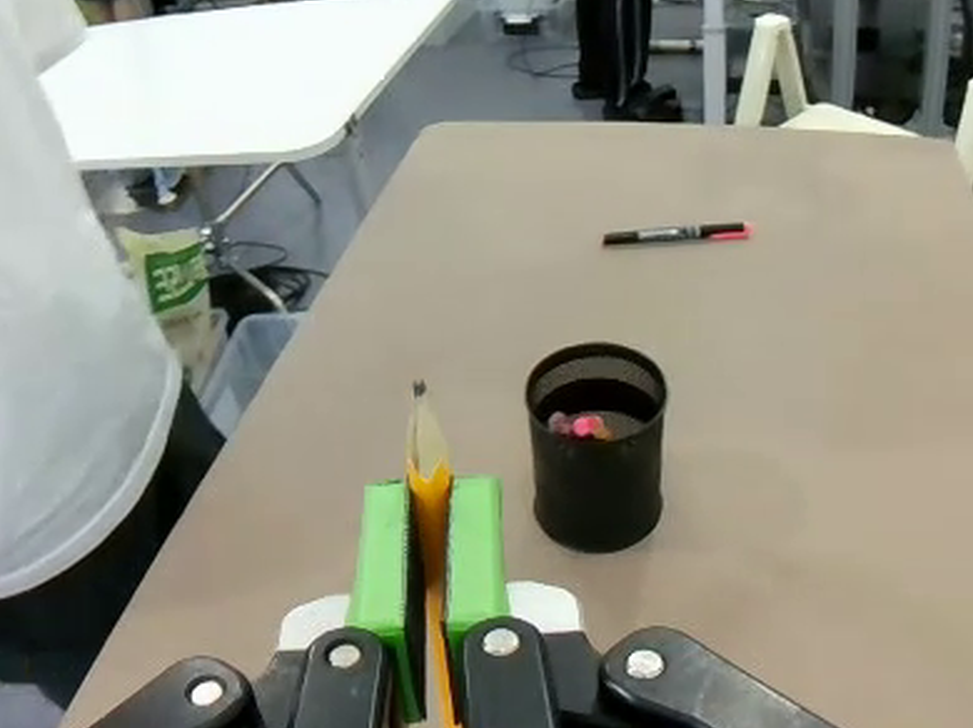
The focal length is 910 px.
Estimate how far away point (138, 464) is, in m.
0.731
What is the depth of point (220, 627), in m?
0.530
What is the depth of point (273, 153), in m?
1.055
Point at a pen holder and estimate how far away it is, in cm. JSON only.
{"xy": [600, 484], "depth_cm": 50.0}
